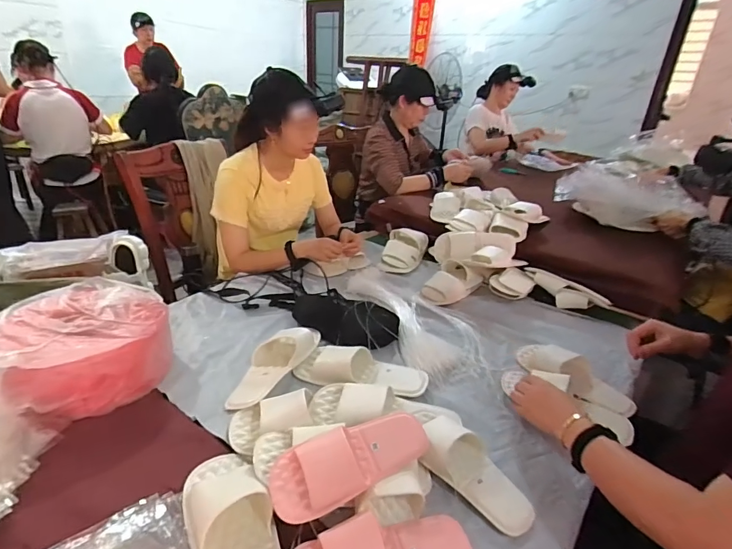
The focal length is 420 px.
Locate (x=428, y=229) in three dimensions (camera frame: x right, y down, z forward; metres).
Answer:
(0.199, -0.143, 1.346)

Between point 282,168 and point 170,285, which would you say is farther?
point 170,285

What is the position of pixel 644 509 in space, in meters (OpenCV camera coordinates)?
(0.344, 0.290, 0.520)

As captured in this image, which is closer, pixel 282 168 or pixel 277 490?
pixel 277 490

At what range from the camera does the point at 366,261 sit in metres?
1.24

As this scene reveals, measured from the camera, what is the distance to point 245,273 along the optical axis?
3.798 ft

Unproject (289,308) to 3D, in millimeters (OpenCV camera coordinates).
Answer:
(-184, 82, 1015)

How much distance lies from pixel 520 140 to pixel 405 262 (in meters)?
1.17

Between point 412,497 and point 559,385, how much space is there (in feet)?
1.19

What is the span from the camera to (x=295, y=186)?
1.28 m

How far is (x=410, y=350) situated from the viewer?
2.880 feet

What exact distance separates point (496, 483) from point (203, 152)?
1.34 metres

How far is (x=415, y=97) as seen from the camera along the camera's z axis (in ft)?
5.06

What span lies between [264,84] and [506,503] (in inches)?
41.41

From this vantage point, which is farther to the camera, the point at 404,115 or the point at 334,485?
the point at 404,115

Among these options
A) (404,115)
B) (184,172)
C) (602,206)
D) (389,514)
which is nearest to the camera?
(389,514)

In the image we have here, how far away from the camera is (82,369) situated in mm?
688

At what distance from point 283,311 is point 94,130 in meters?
1.71

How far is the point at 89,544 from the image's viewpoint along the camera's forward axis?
0.52 metres

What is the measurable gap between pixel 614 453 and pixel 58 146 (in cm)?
240.4

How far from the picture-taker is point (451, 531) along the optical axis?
1.825 ft

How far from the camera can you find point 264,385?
0.79 metres

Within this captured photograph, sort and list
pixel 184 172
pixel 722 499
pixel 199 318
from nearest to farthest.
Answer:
pixel 722 499
pixel 199 318
pixel 184 172
